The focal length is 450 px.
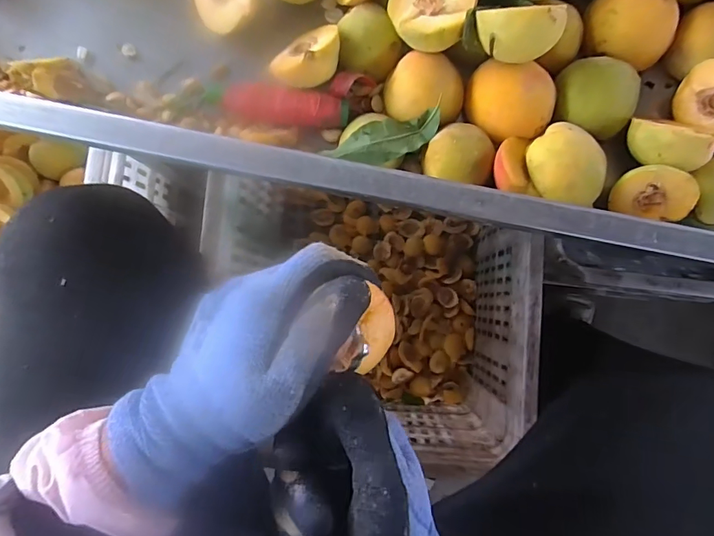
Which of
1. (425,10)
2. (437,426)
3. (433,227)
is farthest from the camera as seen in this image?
(433,227)

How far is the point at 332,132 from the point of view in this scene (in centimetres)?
35.4

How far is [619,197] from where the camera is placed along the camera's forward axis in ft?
1.042

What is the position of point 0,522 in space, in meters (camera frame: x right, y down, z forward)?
(-0.154, 0.111, 0.210)

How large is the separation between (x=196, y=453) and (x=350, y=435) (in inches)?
2.88

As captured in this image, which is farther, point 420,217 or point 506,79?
point 420,217

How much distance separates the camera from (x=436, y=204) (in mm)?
297

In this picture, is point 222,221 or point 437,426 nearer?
point 222,221

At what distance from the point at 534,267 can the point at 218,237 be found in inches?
13.69

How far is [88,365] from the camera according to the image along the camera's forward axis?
0.338 m

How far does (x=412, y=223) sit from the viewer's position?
2.449 feet

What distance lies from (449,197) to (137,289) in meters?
0.246

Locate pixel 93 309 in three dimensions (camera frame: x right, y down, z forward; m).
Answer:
(-0.187, 0.030, 0.339)

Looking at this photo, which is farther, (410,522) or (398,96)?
(398,96)

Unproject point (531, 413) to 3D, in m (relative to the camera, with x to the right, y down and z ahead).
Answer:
(0.182, 0.150, 0.450)

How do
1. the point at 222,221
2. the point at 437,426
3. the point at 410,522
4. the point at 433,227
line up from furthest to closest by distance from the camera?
the point at 433,227 → the point at 437,426 → the point at 222,221 → the point at 410,522

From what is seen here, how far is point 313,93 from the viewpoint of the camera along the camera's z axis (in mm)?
338

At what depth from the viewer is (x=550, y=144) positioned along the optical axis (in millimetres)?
307

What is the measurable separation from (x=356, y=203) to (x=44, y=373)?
51.9cm

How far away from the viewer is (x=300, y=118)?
0.344m

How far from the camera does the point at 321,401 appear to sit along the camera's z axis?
8.69 inches

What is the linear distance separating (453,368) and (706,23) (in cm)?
51.6

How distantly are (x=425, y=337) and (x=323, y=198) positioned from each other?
11.24 inches
